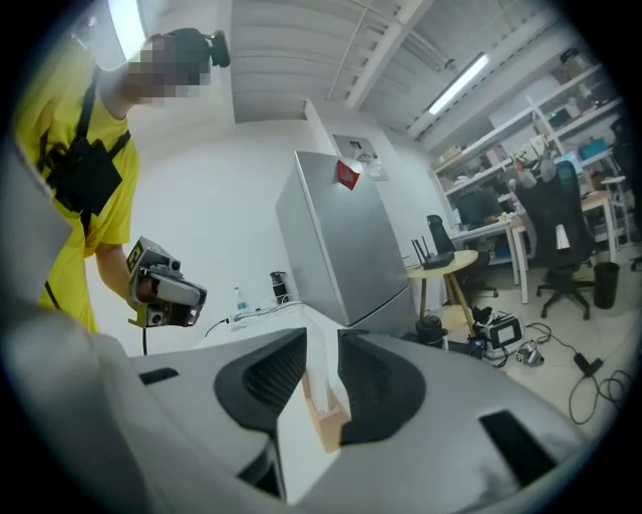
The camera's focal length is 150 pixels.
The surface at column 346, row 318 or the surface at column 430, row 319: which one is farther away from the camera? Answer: the surface at column 346, row 318
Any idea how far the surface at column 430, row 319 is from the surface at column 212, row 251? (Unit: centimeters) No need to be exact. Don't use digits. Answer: one hundred thirty-six centimetres
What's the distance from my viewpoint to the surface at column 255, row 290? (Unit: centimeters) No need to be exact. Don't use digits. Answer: one hundred seven centimetres
